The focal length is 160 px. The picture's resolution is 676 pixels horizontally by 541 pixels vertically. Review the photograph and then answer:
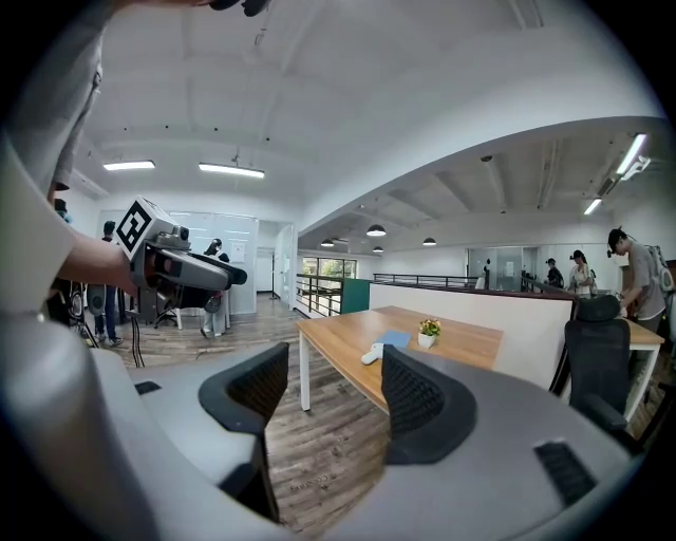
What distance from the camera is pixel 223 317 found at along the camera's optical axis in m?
2.340

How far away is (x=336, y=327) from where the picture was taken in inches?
38.81

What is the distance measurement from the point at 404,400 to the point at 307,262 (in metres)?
5.909

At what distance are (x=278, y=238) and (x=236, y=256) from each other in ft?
6.669

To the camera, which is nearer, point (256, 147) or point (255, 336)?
point (255, 336)

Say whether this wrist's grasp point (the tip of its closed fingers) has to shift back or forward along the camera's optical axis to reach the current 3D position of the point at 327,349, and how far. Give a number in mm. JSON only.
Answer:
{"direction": "forward", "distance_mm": 589}

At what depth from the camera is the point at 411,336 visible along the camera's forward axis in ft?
2.654

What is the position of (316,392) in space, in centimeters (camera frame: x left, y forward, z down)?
(21.7, 126.7, 119.3)

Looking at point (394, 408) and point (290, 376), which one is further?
point (290, 376)

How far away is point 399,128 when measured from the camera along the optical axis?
5.028 ft

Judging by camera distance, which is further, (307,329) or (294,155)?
(294,155)

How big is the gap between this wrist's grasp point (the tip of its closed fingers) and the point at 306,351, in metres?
1.077

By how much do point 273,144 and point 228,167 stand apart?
1.138 meters

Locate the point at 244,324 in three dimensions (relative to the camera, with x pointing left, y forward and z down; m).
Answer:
(1.909, 2.821, 1.173)

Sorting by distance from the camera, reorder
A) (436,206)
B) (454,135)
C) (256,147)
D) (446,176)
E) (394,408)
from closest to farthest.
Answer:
(394,408) < (454,135) < (256,147) < (446,176) < (436,206)

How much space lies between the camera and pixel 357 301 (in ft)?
7.355

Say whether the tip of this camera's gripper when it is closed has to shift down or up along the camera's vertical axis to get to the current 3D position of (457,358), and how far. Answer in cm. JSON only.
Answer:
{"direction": "down", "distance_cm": 35.6}

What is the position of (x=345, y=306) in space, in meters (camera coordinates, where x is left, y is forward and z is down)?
(-0.104, 2.429, 0.627)

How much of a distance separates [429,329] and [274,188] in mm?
4551

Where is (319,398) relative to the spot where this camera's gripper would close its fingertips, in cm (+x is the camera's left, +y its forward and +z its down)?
(17.2, 108.1, 114.3)

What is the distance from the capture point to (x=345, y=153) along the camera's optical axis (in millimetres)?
2538

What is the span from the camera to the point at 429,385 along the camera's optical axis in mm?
48

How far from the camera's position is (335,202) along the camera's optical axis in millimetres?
2817

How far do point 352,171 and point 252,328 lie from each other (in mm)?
3336

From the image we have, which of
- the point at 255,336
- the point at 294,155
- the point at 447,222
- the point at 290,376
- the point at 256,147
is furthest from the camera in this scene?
the point at 447,222

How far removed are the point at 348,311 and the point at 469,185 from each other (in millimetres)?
4793

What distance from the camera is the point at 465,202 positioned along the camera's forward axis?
4.340 meters
